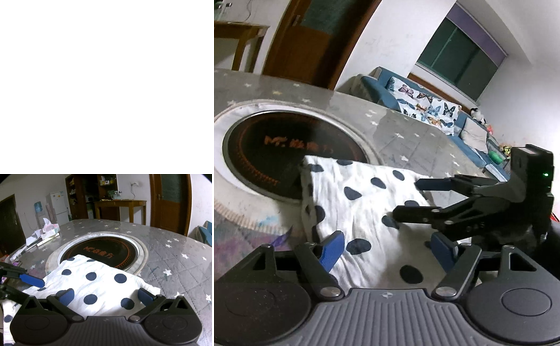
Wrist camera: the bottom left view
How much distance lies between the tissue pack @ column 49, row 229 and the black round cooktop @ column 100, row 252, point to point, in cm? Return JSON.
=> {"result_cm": 33}
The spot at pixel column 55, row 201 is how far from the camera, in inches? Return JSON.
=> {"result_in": 93}
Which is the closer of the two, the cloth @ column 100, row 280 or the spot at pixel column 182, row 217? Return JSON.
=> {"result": "cloth @ column 100, row 280"}
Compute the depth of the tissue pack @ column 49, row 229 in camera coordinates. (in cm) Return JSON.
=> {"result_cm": 42}
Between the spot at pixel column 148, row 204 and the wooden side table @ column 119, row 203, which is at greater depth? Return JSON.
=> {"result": "spot at pixel column 148, row 204"}
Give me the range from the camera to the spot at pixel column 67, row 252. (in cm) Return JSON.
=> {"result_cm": 32}
